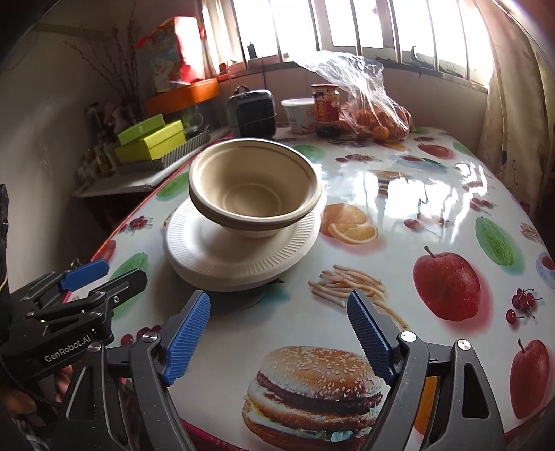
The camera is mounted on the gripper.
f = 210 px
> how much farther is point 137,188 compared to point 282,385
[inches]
14.3in
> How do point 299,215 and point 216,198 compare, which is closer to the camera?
point 299,215
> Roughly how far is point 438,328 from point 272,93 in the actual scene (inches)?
32.6in
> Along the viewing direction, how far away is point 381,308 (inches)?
6.1in
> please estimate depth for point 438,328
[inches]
5.0in
